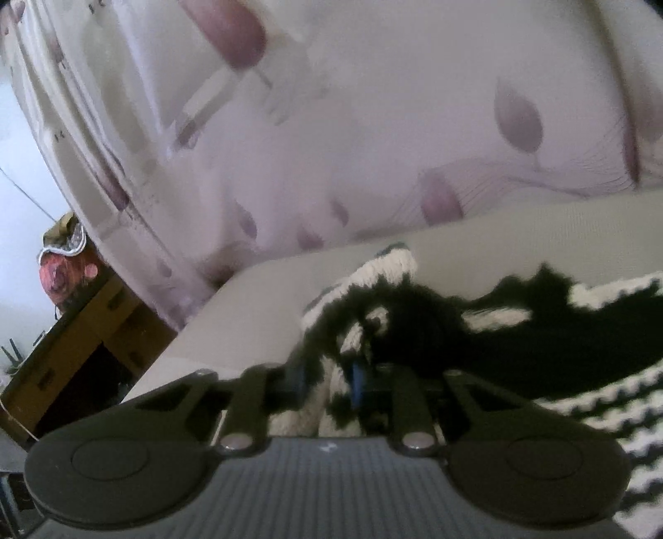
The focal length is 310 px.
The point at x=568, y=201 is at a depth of 27.8 cm.
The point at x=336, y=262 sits 46.1 cm from the camera.
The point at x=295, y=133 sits 38.7 cm from the camera.
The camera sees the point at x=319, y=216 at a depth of 48.7 cm.
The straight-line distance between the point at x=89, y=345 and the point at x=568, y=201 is 128.0 cm.
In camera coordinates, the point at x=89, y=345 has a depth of 80.3 cm.
